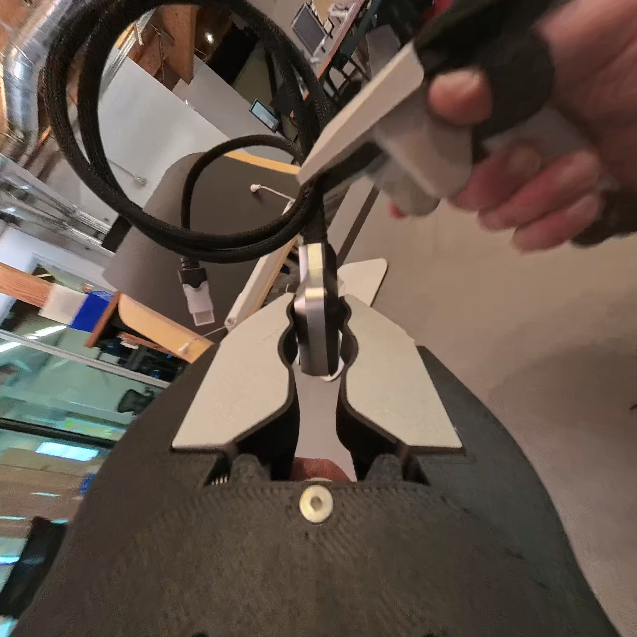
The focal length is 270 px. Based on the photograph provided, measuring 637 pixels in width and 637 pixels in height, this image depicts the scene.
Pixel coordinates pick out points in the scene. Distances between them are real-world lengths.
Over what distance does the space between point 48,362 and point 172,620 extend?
5752mm

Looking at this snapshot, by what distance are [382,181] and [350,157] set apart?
0.080 feet

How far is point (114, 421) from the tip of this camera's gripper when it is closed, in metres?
6.320

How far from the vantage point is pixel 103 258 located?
3746 millimetres

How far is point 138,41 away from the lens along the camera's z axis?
3614 mm

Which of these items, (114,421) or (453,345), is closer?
(453,345)

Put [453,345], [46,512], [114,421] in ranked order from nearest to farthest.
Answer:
[453,345], [46,512], [114,421]

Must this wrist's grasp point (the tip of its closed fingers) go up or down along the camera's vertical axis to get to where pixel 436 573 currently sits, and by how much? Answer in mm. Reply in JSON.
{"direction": "down", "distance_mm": 50}

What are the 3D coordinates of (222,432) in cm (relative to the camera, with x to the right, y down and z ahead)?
(-2.3, 2.8, 6.5)

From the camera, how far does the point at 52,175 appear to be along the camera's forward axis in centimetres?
343.9

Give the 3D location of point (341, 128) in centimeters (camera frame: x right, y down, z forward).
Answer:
(1.0, -8.3, 11.7)

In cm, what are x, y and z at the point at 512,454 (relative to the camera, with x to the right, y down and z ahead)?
(4.4, 3.1, 6.0)

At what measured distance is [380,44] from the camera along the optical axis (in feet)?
8.976

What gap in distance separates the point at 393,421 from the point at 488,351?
22.8 cm

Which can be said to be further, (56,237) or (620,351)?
(56,237)

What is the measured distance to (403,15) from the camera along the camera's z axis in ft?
7.940

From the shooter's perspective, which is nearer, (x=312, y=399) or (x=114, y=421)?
(x=312, y=399)

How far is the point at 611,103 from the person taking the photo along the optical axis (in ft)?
0.344

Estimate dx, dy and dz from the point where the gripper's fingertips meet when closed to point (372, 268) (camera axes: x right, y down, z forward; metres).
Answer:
(0.094, -0.078, 0.326)

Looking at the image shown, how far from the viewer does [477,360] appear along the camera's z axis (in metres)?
0.253

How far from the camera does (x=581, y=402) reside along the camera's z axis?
0.183 m

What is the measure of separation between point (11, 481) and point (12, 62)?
364.7 cm

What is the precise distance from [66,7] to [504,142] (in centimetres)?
391.0

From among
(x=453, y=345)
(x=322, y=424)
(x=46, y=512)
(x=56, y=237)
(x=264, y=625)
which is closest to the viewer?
(x=264, y=625)

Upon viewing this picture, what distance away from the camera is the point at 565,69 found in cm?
10.0

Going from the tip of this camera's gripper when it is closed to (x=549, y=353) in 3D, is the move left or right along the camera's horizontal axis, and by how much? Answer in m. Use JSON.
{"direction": "right", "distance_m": 0.181}

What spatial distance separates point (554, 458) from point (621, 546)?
0.153 ft
